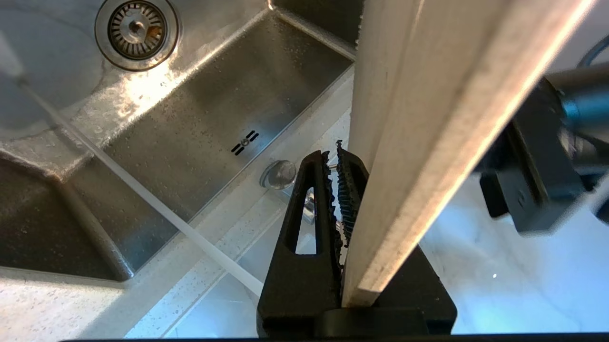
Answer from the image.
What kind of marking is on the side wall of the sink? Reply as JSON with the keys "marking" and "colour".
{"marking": "short parallel slanted bars", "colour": "black"}

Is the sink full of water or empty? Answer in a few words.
Not filled with water

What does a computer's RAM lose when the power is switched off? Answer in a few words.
The data stored in it

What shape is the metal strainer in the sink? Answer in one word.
Round

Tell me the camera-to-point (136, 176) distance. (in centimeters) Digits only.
47.2

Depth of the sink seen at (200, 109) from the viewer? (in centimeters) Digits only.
51.1

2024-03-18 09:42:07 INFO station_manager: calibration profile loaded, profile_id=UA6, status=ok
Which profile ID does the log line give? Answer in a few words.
UA6

